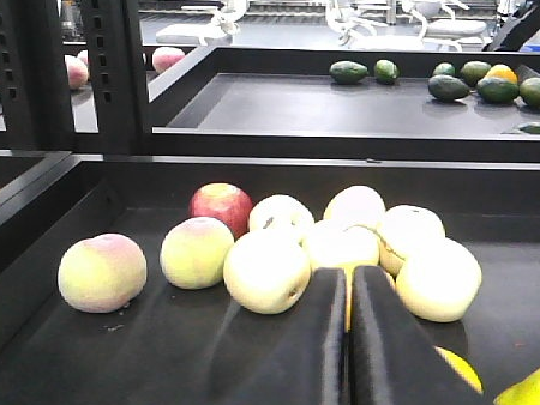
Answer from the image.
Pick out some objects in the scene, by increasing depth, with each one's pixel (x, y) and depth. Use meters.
pale yellow apple: [439, 280], 0.564 m
pale yellow apple: [265, 271], 0.573 m
pale yellow apple: [102, 273], 0.578 m
pale yellow apple: [192, 255], 0.621 m
pale yellow apple: [402, 230], 0.646 m
pale yellow apple: [281, 211], 0.676 m
pale yellow apple: [359, 204], 0.702 m
red apple: [227, 203], 0.709 m
green avocado: [447, 88], 1.343 m
green avocado: [491, 89], 1.352 m
orange fruit: [501, 70], 1.395 m
green avocado: [342, 72], 1.479 m

